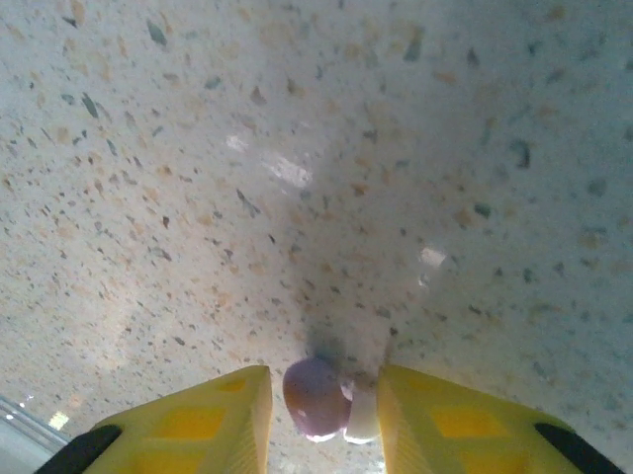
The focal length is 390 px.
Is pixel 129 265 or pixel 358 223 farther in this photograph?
pixel 129 265

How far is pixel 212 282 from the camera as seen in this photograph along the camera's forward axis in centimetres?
10.0

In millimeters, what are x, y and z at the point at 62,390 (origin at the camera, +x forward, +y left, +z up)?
(198, 132, -78)

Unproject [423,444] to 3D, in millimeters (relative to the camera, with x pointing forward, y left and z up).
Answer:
(57, -16, -30)

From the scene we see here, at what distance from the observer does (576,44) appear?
47 mm

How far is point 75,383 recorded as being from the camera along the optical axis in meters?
0.184

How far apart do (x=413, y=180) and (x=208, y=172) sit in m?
0.042

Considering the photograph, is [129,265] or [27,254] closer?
[129,265]

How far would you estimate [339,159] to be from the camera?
0.221ft

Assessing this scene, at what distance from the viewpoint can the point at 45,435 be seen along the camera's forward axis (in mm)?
266

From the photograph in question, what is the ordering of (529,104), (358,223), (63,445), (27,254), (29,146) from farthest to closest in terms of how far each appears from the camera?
(63,445), (27,254), (29,146), (358,223), (529,104)

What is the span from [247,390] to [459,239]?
49mm

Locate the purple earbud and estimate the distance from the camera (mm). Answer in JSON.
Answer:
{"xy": [314, 396], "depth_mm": 92}

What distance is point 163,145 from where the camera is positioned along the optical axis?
0.081m

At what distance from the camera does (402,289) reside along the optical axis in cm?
7.8

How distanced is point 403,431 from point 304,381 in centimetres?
3.2

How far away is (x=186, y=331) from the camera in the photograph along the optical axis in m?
0.119

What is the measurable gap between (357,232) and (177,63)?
0.045 meters
